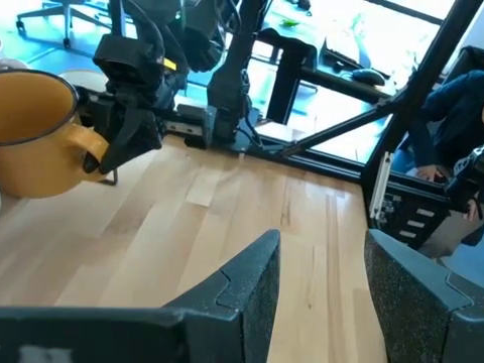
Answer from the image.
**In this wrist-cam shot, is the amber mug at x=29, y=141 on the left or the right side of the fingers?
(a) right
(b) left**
b

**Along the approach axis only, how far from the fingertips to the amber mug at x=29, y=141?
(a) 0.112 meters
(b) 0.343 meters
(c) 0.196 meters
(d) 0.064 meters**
c

